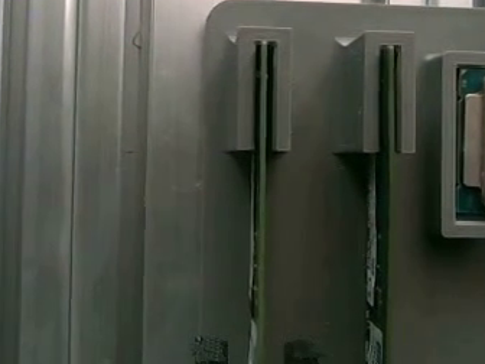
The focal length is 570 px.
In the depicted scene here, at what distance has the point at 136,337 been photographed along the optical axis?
0.620 ft

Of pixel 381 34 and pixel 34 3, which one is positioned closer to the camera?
pixel 381 34

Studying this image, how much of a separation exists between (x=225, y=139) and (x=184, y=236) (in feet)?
0.113

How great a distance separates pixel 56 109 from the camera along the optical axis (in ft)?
0.604

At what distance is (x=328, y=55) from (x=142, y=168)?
0.234ft

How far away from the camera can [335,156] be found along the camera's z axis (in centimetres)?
18.5

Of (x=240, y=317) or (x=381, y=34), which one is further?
(x=240, y=317)

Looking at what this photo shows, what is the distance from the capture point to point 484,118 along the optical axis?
0.176 meters

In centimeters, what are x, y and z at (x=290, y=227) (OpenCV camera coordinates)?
(1.5, 1.4, 18.5)

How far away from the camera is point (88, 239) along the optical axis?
0.186 meters

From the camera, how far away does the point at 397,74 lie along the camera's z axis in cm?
16.2

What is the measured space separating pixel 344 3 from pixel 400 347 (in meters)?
0.114

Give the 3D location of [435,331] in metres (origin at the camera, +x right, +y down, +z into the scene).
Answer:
(0.063, 0.049, 0.190)

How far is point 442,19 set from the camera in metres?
0.188

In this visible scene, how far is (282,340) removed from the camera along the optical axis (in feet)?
0.608

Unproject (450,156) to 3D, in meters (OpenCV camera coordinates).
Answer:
(0.065, -0.008, 0.177)

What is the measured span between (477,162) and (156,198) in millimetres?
101

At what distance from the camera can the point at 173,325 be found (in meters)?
0.188

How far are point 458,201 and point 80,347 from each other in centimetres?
13.0

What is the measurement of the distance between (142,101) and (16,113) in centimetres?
4.1

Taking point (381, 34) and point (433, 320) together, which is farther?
point (433, 320)
